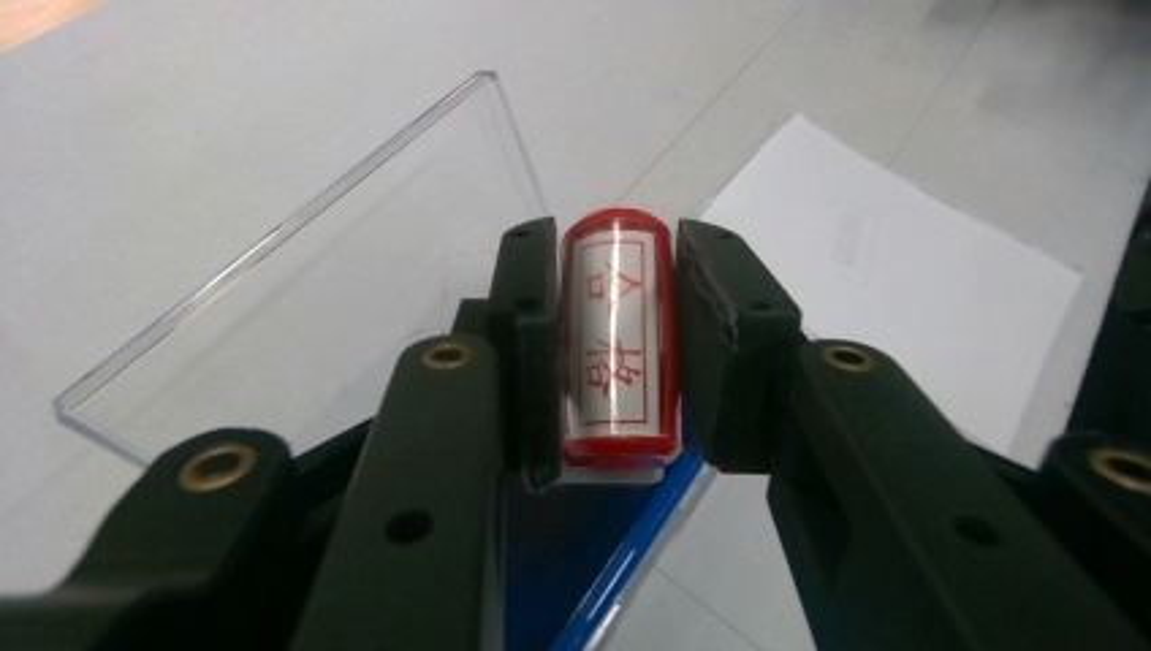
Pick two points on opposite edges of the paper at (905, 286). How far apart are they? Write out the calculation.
True size ≈ 14.8 cm
Edge pixels: (732, 185), (1041, 365)
Size in pixels = √((1041 - 732)² + (365 - 185)²) = 358 px
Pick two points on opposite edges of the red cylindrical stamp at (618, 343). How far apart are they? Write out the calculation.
True size ≈ 4.7 cm
Edge pixels: (613, 209), (623, 467)
Size in pixels = √((623 - 613)² + (467 - 209)²) = 258 px
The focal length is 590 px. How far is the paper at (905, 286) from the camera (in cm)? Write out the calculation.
Depth = focal length × true size / size in pixels = 590 × 14.8 / 358 = 24.4 cm
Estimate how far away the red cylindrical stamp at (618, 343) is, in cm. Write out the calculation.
Depth = focal length × true size / size in pixels = 590 × 4.7 / 258 = 10.7 cm
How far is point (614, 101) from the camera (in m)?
0.299
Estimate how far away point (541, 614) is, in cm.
17.5
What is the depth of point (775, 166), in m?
0.282
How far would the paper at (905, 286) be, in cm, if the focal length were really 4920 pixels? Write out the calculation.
Depth = focal length × true size / size in pixels = 4920 × 14.8 / 358 = 203.4 cm
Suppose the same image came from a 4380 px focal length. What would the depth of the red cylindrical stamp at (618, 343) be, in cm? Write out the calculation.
Depth = focal length × true size / size in pixels = 4380 × 4.7 / 258 = 79.8 cm
